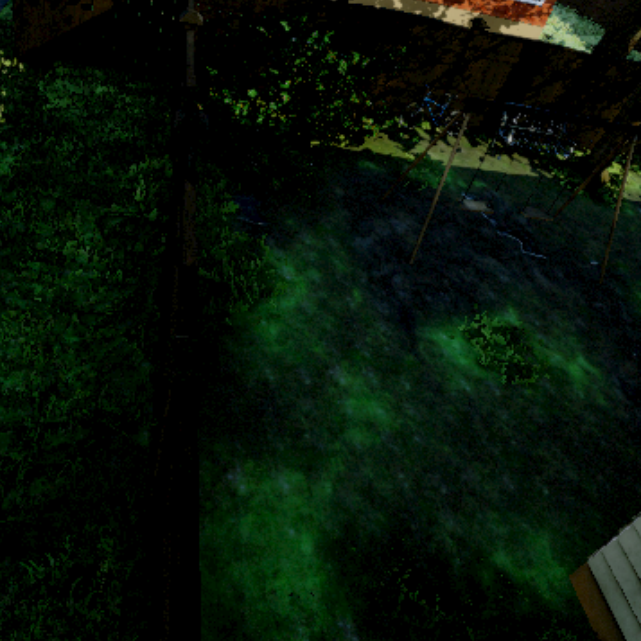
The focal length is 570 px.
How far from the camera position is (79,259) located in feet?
23.8

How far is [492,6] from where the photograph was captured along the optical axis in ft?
63.7

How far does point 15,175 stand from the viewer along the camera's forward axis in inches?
317

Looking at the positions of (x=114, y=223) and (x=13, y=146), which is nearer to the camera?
(x=114, y=223)

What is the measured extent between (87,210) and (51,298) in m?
1.76

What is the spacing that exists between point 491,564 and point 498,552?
0.17 meters

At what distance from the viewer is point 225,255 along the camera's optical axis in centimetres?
770

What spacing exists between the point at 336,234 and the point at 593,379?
13.6 ft

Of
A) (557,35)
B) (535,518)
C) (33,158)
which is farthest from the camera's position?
(557,35)

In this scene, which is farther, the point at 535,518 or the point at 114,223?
the point at 114,223

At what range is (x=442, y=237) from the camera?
981 cm

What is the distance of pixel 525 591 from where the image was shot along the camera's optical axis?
19.5 feet

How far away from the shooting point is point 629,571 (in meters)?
5.47

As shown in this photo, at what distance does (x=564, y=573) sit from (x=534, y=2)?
65.8 feet

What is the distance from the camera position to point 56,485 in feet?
17.5

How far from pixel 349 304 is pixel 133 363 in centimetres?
295

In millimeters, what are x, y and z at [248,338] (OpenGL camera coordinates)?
(-876, -170, -7014)

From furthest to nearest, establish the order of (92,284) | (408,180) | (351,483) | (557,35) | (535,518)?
(557,35), (408,180), (92,284), (535,518), (351,483)

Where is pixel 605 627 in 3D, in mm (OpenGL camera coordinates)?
(2514, -2644, -5766)

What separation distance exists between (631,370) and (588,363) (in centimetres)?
68

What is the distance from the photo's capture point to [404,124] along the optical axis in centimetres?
1261

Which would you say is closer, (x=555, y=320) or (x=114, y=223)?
(x=114, y=223)

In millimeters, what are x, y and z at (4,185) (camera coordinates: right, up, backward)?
(-4552, 1947, -7854)
